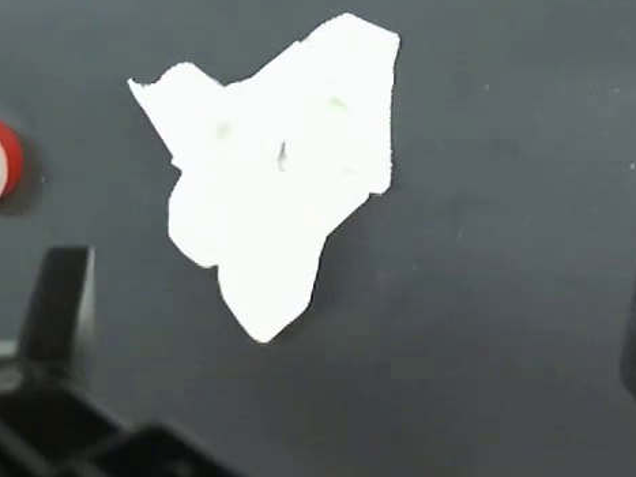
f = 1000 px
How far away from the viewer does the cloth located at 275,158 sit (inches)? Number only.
19.8
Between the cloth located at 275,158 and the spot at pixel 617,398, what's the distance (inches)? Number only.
9.0
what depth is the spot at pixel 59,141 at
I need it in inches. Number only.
21.6
